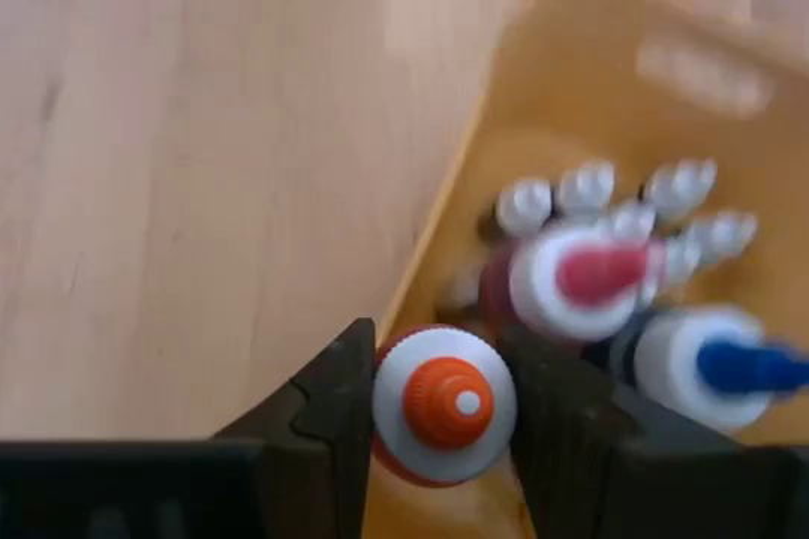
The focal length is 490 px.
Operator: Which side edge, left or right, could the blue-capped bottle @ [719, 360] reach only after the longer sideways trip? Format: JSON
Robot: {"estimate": "left"}
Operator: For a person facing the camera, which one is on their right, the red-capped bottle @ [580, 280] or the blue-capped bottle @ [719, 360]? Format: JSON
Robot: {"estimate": "the red-capped bottle"}
